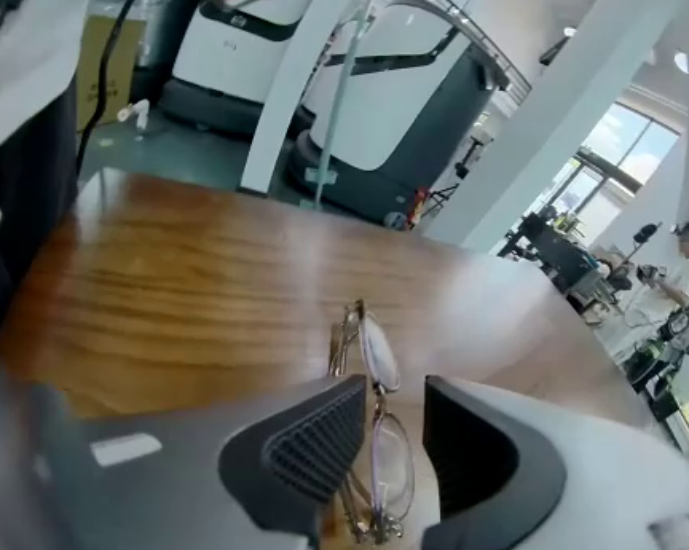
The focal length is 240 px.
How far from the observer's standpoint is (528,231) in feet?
3.624

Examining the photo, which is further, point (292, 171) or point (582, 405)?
point (292, 171)

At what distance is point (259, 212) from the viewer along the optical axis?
0.245 metres

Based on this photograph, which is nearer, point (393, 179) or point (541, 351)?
point (541, 351)

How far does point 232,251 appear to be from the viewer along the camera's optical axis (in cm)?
20.0

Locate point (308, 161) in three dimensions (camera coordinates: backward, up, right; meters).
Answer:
(-1.077, 0.528, -0.182)

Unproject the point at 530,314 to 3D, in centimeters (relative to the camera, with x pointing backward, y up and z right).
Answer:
(-36.5, -8.1, 34.2)

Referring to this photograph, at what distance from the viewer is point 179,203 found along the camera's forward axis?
207mm

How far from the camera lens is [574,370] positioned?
0.298 metres

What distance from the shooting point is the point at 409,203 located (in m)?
1.213

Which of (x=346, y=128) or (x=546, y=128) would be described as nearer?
(x=546, y=128)

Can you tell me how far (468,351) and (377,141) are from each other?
40.64 inches

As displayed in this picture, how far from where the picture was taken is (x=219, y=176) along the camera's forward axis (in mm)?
982

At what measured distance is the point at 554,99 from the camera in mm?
546

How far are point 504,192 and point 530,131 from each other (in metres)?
0.267

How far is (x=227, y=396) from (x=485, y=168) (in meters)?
1.093

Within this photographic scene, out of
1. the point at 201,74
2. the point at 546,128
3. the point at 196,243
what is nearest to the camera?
the point at 196,243

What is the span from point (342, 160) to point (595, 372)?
3.921 ft

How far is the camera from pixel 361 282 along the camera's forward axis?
239 mm

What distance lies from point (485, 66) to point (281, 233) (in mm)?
1206

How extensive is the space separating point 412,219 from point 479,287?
100.6 cm

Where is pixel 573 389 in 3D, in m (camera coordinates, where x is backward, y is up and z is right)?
(-0.256, -0.192, 0.348)

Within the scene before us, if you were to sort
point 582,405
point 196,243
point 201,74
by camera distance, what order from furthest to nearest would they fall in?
point 201,74
point 582,405
point 196,243
